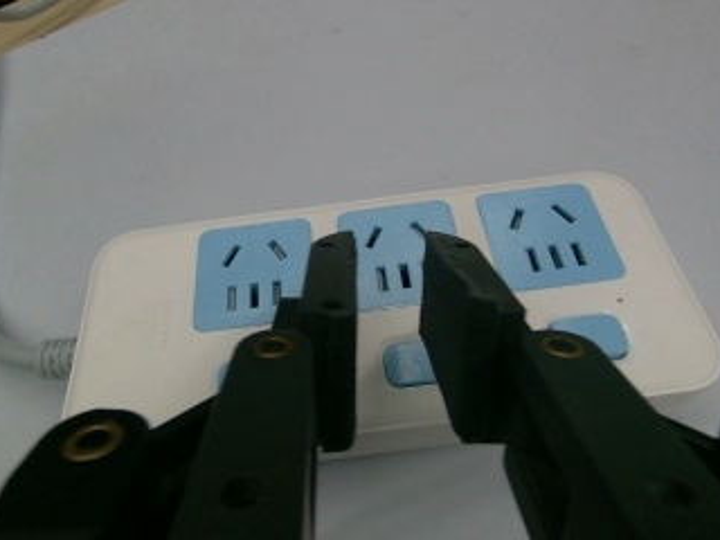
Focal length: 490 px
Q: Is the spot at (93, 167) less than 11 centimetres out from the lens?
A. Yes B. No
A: B
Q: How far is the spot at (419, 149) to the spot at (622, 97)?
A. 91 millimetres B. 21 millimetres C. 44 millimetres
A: A
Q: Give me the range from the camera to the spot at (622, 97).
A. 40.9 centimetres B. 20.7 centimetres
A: B
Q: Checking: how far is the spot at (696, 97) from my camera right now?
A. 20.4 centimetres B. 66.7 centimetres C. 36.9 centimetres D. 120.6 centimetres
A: A
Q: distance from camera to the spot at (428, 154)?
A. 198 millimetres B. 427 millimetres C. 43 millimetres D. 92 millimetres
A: A
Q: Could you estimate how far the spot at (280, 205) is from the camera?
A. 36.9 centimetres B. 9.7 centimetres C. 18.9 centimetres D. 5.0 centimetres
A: C
